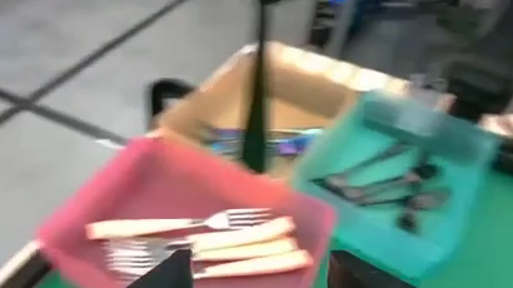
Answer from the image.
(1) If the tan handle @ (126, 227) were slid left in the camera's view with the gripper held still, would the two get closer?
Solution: no
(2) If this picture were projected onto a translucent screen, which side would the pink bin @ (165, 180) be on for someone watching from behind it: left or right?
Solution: right
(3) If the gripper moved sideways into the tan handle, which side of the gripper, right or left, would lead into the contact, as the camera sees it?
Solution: left
